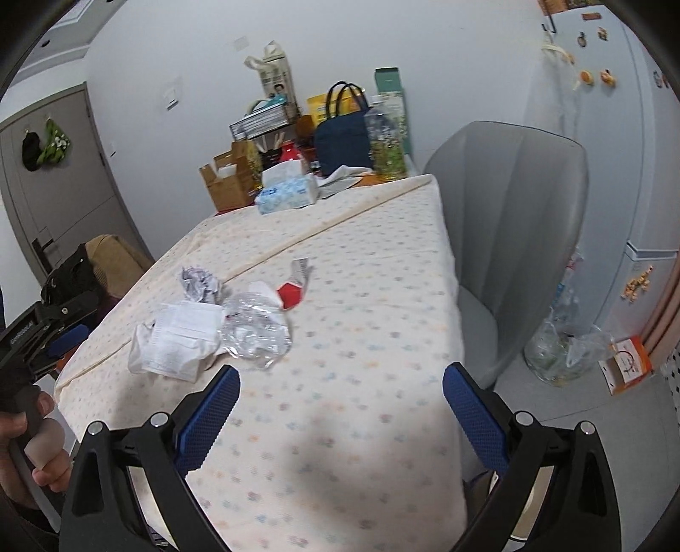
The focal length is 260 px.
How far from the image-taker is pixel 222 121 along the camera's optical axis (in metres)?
0.937

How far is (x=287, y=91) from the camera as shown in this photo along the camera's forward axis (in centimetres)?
78.5

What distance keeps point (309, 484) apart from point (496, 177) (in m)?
0.663

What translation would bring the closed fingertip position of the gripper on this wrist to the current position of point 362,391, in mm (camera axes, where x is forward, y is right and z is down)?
(81, 18, 49)

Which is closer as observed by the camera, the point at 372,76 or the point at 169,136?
the point at 372,76

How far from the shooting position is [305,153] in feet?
2.882

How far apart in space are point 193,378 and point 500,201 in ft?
2.207

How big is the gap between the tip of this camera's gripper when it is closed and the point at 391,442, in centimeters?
9.4

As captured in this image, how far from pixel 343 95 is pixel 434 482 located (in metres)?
0.945

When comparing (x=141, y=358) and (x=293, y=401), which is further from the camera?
(x=141, y=358)

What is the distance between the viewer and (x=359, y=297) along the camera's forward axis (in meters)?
0.304

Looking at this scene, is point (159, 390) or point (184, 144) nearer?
point (159, 390)

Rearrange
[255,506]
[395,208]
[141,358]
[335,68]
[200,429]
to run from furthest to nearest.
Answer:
[335,68] > [395,208] > [141,358] > [255,506] > [200,429]

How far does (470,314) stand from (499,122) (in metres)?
0.509

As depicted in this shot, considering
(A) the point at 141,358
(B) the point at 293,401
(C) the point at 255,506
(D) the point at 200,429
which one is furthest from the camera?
(A) the point at 141,358

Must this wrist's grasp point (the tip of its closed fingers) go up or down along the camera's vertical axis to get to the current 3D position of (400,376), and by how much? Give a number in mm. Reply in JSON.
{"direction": "down", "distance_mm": 37}

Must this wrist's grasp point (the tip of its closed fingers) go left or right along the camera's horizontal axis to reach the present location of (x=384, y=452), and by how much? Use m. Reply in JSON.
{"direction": "right", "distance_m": 0.032}

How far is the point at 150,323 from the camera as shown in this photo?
35.0 centimetres

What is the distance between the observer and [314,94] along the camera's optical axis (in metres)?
0.824

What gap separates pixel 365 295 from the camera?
304 millimetres

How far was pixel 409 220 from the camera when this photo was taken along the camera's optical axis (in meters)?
0.430

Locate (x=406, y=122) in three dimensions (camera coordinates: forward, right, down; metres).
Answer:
(0.845, 0.262, -0.661)

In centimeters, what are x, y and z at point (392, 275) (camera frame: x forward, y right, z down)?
(32.1, 6.6, -2.0)

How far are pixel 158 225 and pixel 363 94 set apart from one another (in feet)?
4.975

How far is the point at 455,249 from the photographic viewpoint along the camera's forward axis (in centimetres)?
66.5

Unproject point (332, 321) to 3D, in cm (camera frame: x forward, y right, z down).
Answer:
(28.4, -0.9, 3.2)

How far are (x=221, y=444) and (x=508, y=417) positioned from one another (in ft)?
0.742
